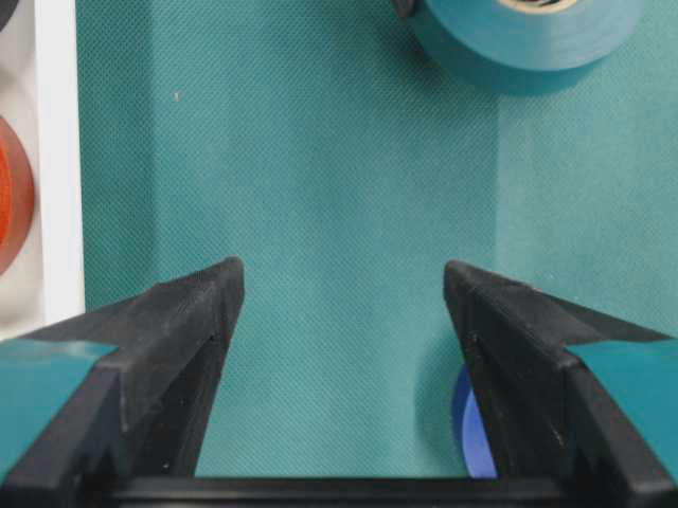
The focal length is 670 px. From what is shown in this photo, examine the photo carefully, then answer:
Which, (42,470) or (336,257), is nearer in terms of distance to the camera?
(42,470)

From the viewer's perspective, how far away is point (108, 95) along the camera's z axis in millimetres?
224

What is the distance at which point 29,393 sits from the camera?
0.300 ft

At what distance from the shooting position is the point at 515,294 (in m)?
0.129

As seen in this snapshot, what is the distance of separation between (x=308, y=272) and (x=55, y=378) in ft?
0.460

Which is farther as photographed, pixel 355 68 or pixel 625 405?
pixel 355 68

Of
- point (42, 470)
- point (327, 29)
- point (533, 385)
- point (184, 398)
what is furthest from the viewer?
point (327, 29)

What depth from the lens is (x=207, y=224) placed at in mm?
228

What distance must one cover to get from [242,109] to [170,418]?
124 mm

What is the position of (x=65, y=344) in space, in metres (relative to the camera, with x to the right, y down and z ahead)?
(-0.042, 0.015, 0.108)

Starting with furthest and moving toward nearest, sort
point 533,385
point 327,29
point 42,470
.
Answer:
1. point 327,29
2. point 533,385
3. point 42,470

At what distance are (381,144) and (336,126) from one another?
0.017 m

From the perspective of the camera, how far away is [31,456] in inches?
3.08

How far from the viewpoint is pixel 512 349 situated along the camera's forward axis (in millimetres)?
116

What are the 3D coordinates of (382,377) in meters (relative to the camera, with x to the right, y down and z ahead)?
(0.019, 0.044, 0.233)

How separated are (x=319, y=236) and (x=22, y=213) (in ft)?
0.315

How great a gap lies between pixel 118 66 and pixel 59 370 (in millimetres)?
153

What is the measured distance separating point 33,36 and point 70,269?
3.39 inches

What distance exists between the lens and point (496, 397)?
0.437 ft

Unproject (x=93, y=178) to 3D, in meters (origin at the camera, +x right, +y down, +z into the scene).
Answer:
(-0.078, -0.024, 0.225)

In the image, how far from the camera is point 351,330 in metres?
0.232

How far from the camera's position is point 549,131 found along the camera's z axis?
0.762 feet

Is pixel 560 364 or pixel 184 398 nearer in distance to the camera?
pixel 560 364
